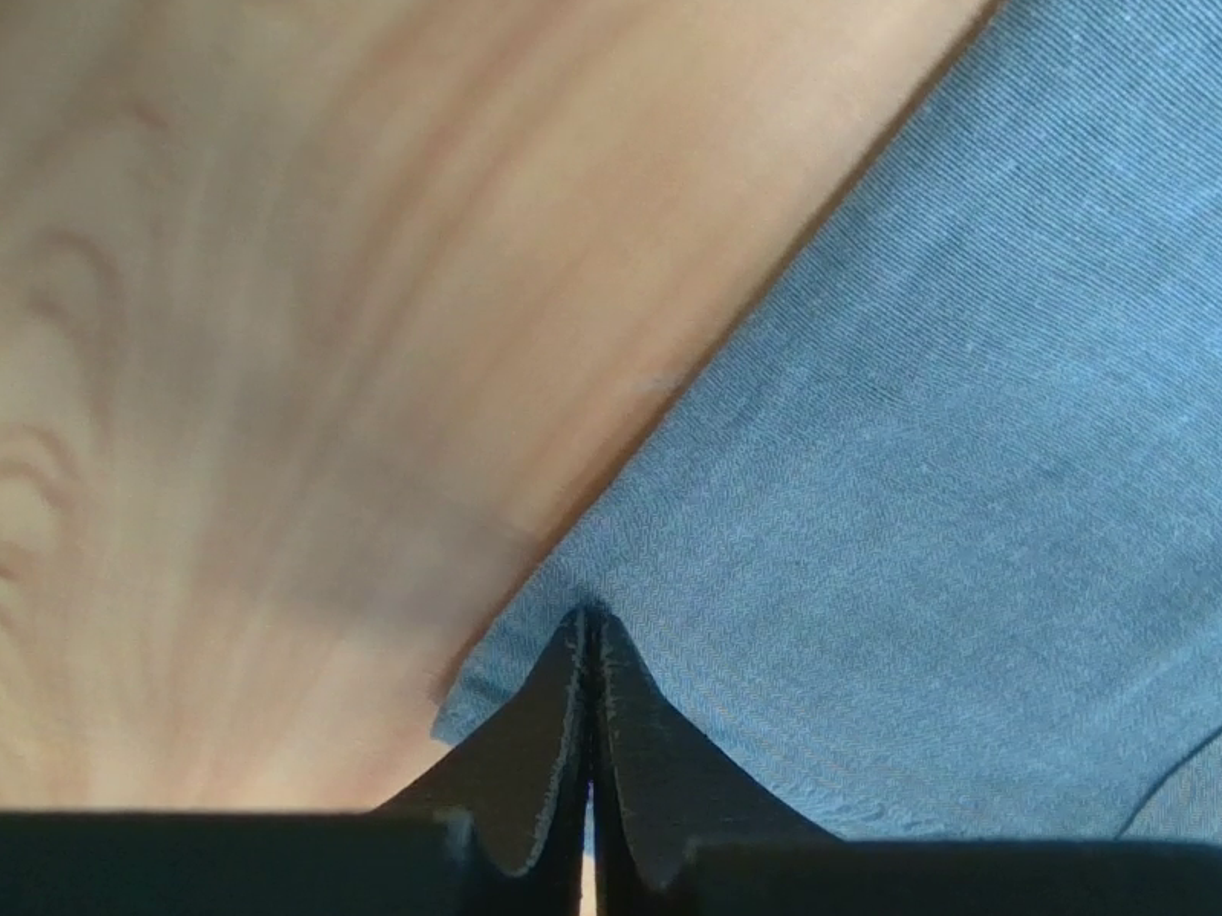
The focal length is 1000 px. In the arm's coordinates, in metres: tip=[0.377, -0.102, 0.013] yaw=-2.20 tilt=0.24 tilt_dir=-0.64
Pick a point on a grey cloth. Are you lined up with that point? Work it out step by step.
Grey cloth: at (1069, 545)
Spot straight below the gripper: (593, 628)
Error right in the image ≈ 0.069 m
Error up in the image ≈ 0.016 m
Image right, in the arm's axes = (cos(yaw), sin(yaw)) = (cos(-2.20), sin(-2.20)) = (-0.589, -0.808)
Image up, in the arm's axes = (-sin(yaw), cos(yaw)) = (0.808, -0.589)
Move = error right × image right + error up × image up = 0.069 × (-0.589, -0.808) + 0.016 × (0.808, -0.589) = (-0.028, -0.065) m
New position = tip + move = (0.377, -0.102) + (-0.028, -0.065) = (0.349, -0.167) m
Length of the move = √((-0.028)² + (-0.065)²) = 0.071 m
Lined up (within 0.02 m)? 0.071 ≥ 0.02, so no
